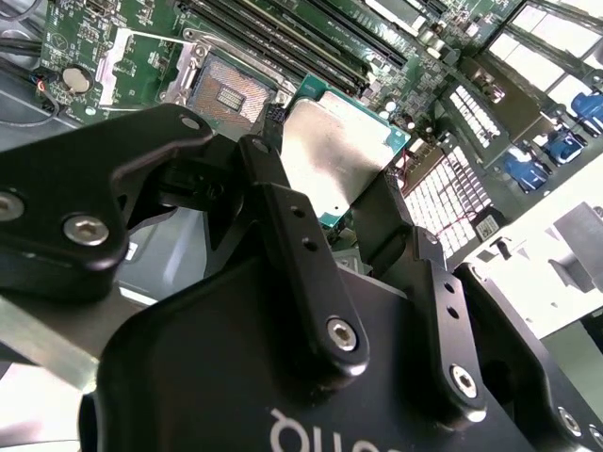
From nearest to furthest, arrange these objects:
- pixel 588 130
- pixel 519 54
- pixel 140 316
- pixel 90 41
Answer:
pixel 140 316 → pixel 588 130 → pixel 519 54 → pixel 90 41

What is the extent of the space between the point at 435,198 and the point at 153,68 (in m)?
0.243

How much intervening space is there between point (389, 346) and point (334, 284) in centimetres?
2.0

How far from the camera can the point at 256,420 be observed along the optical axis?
56 mm

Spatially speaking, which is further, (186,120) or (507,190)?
(507,190)

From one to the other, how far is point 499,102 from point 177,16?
230mm

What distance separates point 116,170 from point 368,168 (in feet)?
0.331

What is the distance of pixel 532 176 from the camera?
0.200m

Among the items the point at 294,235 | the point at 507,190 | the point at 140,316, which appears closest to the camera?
the point at 140,316

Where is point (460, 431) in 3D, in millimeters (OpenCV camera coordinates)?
(32, 41, 73)

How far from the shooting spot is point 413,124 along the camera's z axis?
0.305 metres

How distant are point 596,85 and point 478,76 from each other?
71 mm

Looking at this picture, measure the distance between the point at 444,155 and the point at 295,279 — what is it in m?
0.257

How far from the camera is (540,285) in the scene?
0.465 meters

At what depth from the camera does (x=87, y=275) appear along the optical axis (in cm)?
6.0

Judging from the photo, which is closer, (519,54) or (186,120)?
(186,120)

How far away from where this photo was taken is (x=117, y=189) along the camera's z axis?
0.079 meters

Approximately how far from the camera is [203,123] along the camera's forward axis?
111 millimetres

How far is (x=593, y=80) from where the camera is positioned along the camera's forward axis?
0.598 feet

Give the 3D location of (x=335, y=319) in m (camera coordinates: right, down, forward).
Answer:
(0.007, 0.018, 0.070)

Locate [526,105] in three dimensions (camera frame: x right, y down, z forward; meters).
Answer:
(0.127, -0.066, 0.207)

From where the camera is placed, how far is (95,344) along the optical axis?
6.1 centimetres

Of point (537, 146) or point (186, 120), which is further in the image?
point (537, 146)
